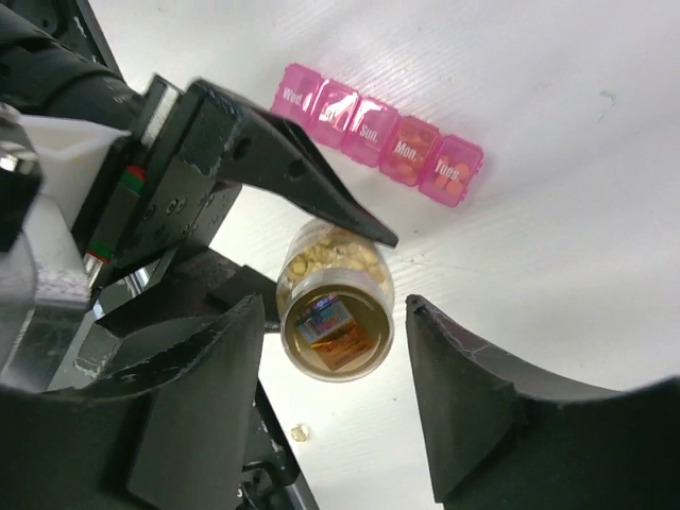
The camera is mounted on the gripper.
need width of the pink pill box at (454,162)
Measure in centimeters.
2.8
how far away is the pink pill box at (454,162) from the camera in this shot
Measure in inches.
9.8
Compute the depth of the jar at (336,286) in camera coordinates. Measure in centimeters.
13.7
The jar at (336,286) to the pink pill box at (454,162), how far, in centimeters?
14.9
